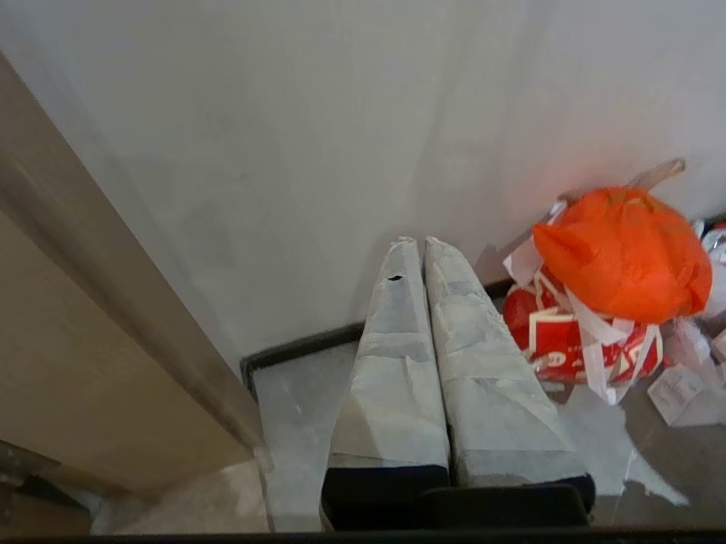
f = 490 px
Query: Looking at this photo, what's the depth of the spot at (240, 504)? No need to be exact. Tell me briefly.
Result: Estimated at 75 centimeters.
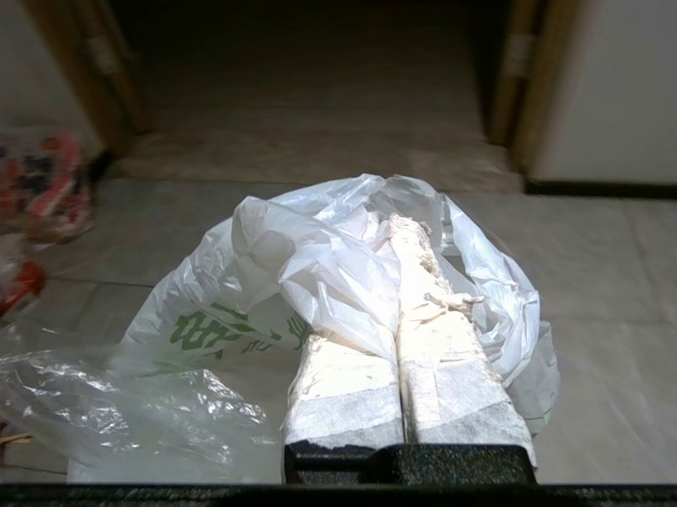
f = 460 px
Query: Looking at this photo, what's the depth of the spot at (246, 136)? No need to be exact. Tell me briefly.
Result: Estimated at 142 centimeters.
